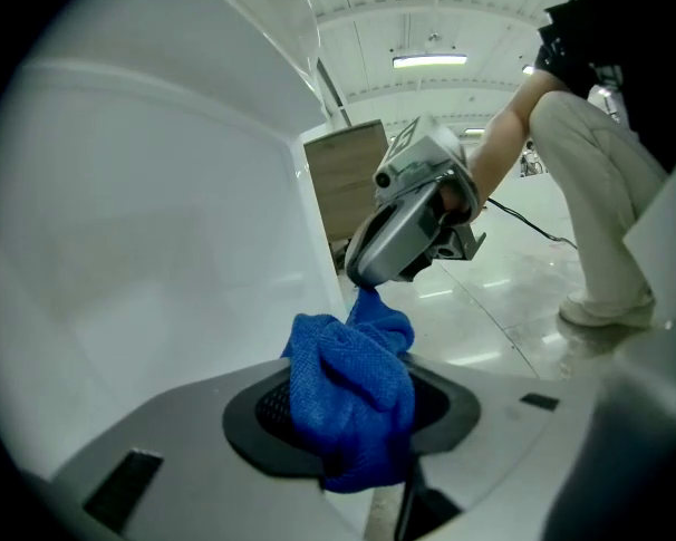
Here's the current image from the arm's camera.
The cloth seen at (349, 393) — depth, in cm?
7 cm

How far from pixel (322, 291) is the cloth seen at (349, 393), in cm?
13 cm

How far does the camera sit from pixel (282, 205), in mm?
166 mm

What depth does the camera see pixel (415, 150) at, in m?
0.13 m

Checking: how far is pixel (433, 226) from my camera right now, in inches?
5 in

